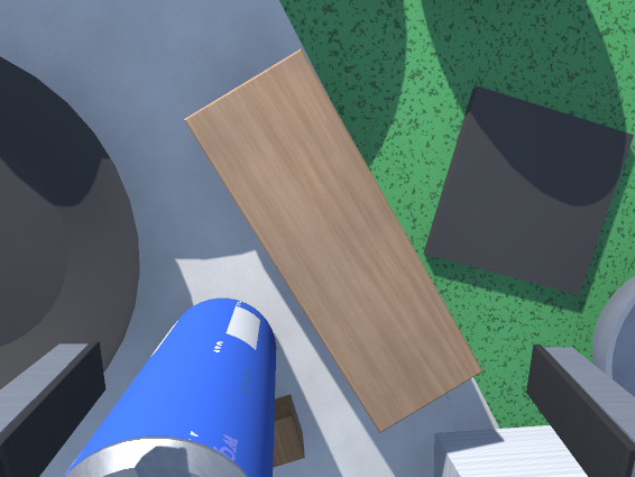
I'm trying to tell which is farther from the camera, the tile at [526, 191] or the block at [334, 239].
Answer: tile
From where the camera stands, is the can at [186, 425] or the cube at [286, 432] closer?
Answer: can
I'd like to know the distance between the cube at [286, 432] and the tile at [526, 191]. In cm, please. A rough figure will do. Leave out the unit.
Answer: 17
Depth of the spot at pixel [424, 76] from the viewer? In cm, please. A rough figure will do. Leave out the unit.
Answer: 23
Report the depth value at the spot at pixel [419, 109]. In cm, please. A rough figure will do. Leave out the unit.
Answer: 23
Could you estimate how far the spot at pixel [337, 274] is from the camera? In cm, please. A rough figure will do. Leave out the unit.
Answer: 20
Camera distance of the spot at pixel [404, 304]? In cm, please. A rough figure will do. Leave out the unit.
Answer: 20
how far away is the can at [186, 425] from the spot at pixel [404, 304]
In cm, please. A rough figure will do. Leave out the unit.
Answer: 12
